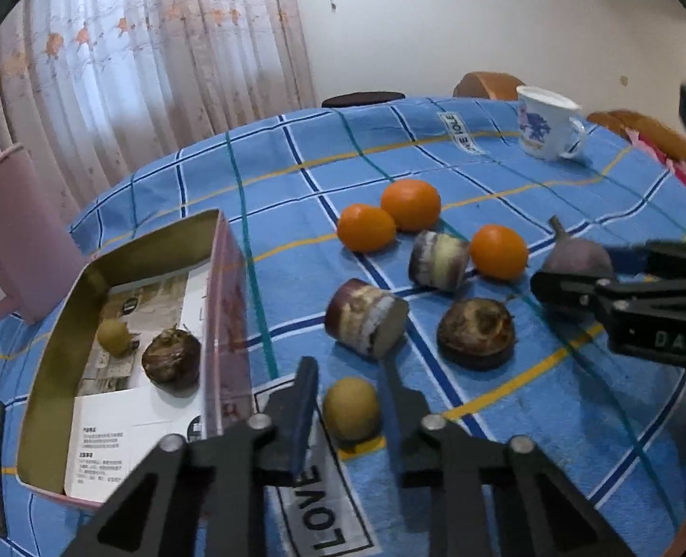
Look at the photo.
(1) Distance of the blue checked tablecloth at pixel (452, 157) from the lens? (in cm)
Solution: 33.1cm.
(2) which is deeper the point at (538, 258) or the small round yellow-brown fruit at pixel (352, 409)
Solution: The point at (538, 258).
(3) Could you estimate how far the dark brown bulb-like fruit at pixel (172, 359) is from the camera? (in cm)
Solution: 13.5cm.
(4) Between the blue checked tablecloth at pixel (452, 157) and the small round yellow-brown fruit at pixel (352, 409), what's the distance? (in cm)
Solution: 33.1cm.
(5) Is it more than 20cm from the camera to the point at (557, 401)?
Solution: No.
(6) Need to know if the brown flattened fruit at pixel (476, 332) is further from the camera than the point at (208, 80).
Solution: No.
